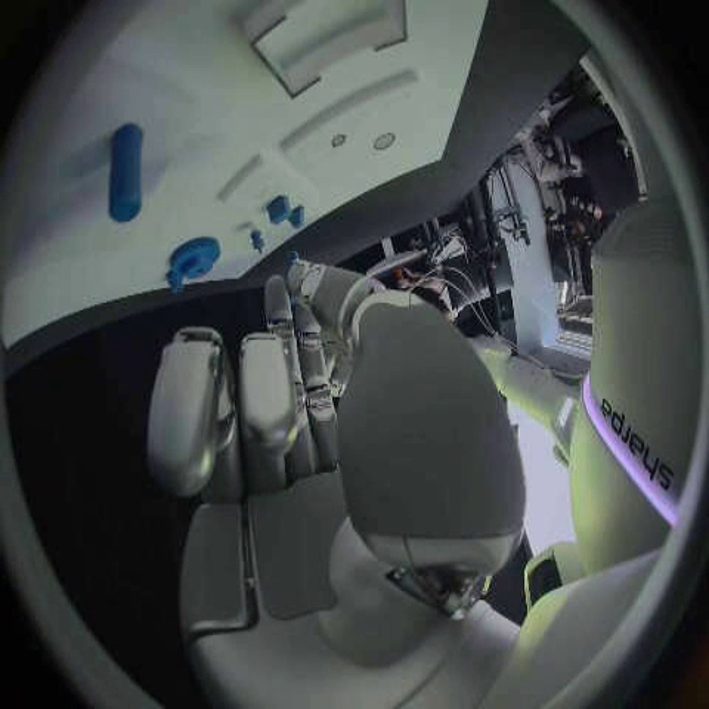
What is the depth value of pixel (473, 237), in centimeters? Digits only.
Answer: 49.7
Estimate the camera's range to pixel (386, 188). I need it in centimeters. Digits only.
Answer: 26.0
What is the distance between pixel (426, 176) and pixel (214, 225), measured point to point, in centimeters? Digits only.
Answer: 30.4
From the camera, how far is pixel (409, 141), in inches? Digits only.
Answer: 6.3
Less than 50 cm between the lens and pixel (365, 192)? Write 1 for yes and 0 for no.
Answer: 1
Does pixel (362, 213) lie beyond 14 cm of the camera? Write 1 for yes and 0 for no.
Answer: 1
